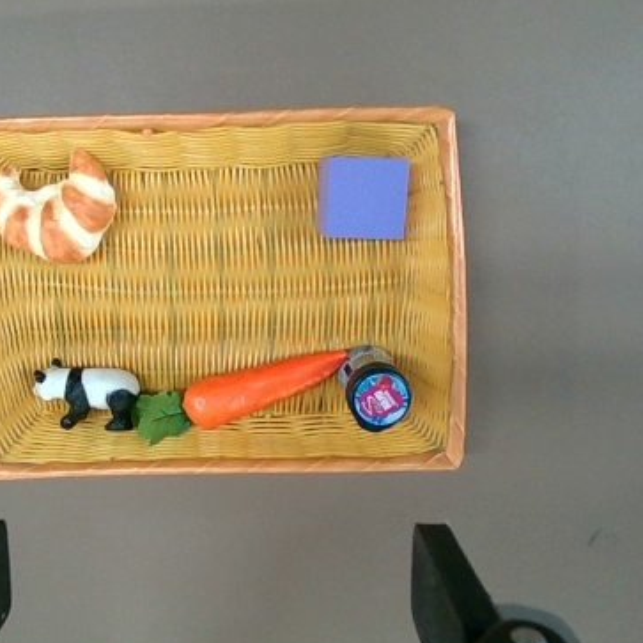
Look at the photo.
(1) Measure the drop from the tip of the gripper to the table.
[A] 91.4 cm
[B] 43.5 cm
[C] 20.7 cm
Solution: [B]
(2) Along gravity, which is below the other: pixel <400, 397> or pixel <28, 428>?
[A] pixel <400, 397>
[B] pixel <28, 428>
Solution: [B]
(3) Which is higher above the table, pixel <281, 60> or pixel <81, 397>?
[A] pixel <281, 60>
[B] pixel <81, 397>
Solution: [B]
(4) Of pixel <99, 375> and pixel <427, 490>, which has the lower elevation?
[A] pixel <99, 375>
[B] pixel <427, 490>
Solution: [B]
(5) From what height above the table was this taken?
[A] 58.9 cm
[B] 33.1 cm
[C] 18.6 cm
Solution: [A]
